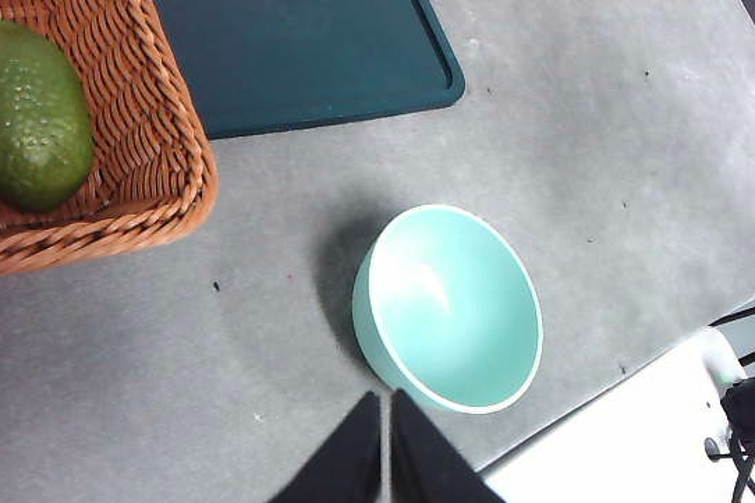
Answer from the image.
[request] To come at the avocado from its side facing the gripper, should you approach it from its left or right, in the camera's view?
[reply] right
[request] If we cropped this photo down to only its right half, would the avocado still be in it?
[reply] no
